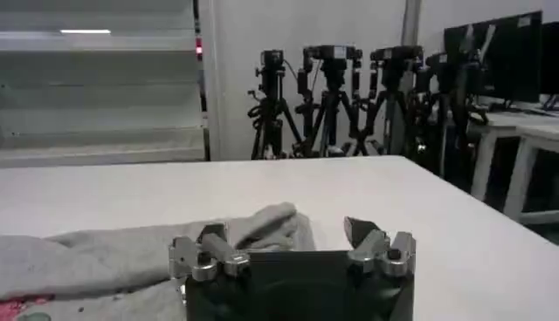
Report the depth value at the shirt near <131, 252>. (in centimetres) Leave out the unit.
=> 31.0
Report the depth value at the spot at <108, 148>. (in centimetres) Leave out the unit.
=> 105.5
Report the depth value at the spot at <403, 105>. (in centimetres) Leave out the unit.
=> 125.6
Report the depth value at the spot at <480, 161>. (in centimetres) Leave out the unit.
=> 125.9
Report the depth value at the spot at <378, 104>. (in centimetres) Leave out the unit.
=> 132.1
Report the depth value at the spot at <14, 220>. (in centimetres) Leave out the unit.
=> 41.1
